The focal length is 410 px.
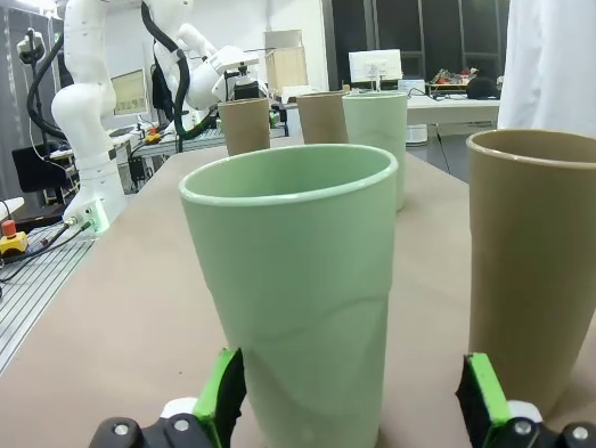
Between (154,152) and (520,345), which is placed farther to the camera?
(154,152)

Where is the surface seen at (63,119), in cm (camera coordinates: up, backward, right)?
(25.7, -87.2, -58.0)

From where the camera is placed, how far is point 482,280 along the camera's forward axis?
0.617 ft

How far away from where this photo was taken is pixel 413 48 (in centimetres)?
561.4

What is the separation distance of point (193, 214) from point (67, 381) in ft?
0.82

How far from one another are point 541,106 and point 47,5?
18.005ft

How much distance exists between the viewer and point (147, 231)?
1.957 feet

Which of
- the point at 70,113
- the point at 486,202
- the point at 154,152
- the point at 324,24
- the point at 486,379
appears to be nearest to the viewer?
the point at 486,379

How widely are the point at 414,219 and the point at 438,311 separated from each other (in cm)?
21.6

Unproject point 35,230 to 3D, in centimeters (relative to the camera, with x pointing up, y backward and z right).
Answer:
(-1.9, -112.3, -83.8)

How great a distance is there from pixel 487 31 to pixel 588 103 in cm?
629.5

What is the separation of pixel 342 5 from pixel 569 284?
6.10 meters

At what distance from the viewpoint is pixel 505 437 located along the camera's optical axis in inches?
2.99

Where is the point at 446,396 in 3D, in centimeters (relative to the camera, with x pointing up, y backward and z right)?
(-11.2, -23.7, 9.5)

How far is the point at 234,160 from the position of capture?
7.58 inches

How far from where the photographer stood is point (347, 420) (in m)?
0.17

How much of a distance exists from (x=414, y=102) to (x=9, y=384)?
7.087ft

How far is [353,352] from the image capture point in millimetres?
157

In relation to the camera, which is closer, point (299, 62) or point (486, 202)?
point (486, 202)

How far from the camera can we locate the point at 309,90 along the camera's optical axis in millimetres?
2579

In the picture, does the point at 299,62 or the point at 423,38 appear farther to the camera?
the point at 423,38

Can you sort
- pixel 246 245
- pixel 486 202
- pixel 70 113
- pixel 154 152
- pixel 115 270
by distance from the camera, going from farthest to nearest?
pixel 154 152, pixel 70 113, pixel 115 270, pixel 486 202, pixel 246 245

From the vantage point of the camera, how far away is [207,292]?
0.41 m
